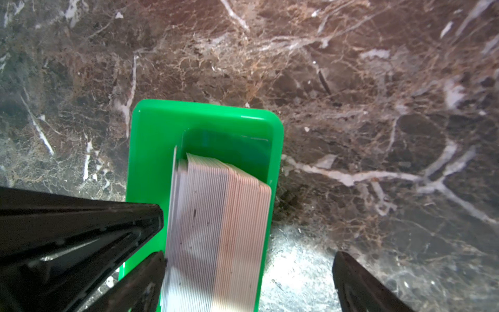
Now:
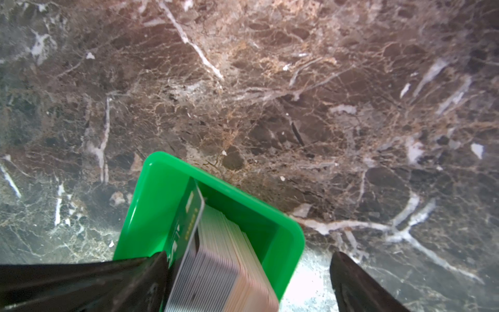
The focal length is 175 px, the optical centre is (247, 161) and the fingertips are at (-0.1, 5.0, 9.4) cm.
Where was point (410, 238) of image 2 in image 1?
[444, 189]
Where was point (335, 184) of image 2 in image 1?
[362, 133]
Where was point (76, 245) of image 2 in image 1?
[102, 198]
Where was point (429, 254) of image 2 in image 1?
[465, 206]
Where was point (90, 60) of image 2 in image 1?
[119, 20]
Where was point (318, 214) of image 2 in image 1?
[343, 165]
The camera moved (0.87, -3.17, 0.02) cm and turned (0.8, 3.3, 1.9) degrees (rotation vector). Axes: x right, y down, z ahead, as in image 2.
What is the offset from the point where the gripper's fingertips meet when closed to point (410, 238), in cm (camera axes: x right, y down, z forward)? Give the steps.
Match in image 1: (444, 189)
Lens distortion: small
Corrected for the turn = (444, 189) rotated by (-0.8, -3.3, -1.9) degrees = (424, 184)
Disparity in y = 184 - 238 = -54 px
Pixels from centre = 184 - 161 = 23 px
Depth = (focal length · move down - pixels from centre · move ahead) / disparity = (175 · (-3.17) - 23 · 0.02) / (-54) = (-554.75 - 0.46) / (-54) = -555.21 / (-54) = 10.3 cm
Right of the camera ≈ 9.6 cm
Down from the camera ≈ 4.2 cm
From the fingertips = (right, down, depth) - fingertips = (9.6, 4.2, 10.3) - (-0.1, 5.0, 9.4) = (9.7, -0.8, 0.9) cm
Between the fingers? no
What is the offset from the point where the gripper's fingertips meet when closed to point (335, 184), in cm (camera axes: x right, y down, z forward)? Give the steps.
Match in image 1: (362, 133)
Lens distortion: small
Corrected for the turn = (362, 133) rotated by (-0.8, -3.3, -1.9) degrees = (347, 133)
Disparity in y = 133 - 184 = -51 px
Pixels from centre = 133 - 161 = -28 px
Depth = (focal length · move down - pixels from centre · move ahead) / disparity = (175 · (-3.17) - (-28) · 0.02) / (-51) = (-554.75 - (-0.56)) / (-51) = -554.19 / (-51) = 10.9 cm
Right of the camera ≈ 5.4 cm
Down from the camera ≈ 1.3 cm
From the fingertips = (right, down, depth) - fingertips = (5.4, 1.3, 10.9) - (-0.1, 5.0, 9.4) = (5.5, -3.7, 1.5) cm
Between the fingers? no
